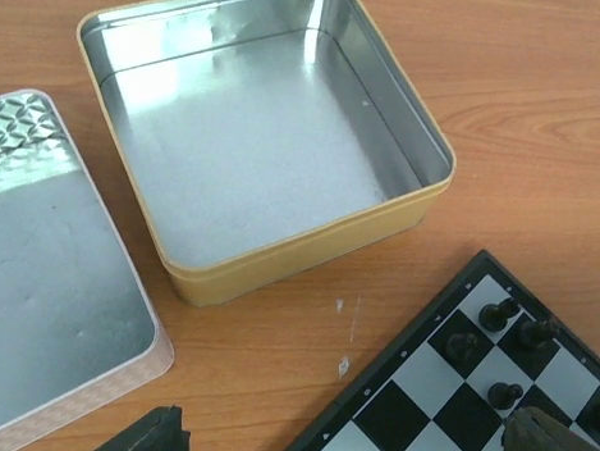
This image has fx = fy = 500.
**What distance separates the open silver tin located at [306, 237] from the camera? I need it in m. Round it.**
0.27

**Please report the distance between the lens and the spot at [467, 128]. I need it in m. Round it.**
0.39

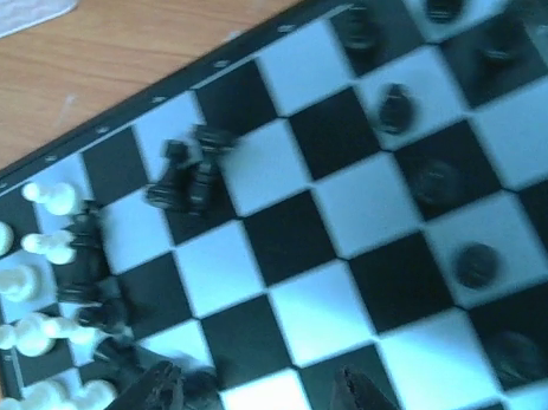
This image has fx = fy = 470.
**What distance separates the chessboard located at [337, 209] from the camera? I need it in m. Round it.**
0.18

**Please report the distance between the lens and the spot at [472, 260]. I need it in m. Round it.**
0.16

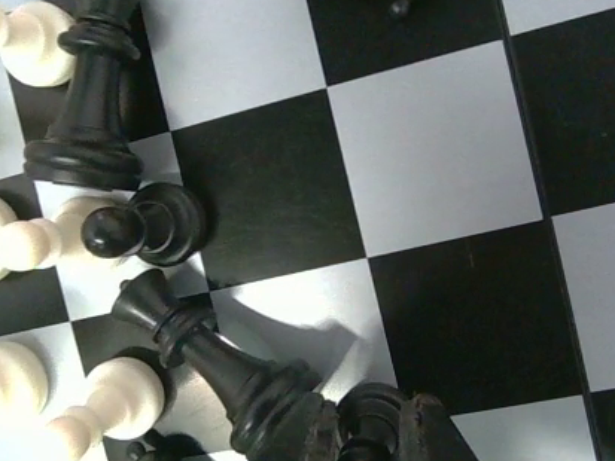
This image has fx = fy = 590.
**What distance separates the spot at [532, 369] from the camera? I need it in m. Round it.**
0.10

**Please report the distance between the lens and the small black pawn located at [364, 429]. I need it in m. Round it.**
0.09

